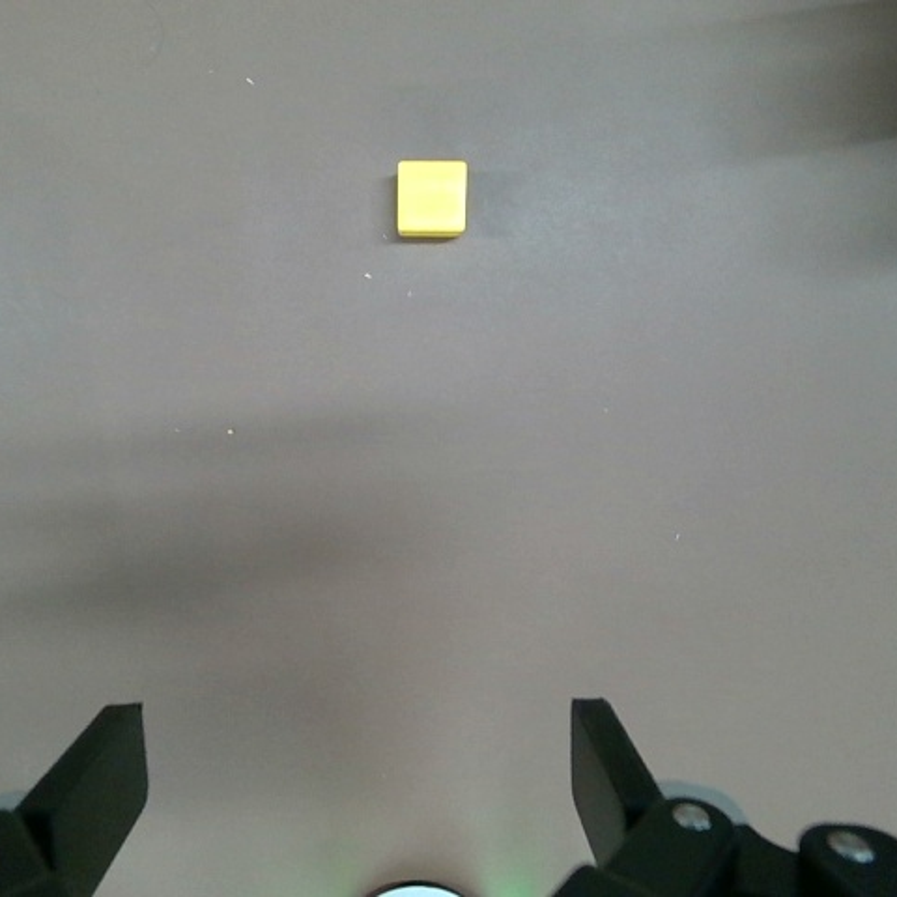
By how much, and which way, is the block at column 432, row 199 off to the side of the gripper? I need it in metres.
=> I'd say 0.033 m to the right.
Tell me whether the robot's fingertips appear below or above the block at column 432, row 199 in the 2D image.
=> The robot's fingertips appear below the block at column 432, row 199 in the 2D image.
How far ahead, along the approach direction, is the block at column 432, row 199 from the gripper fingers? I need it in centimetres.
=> About 38.7 cm, forward only.
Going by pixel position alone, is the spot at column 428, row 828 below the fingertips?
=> Yes.
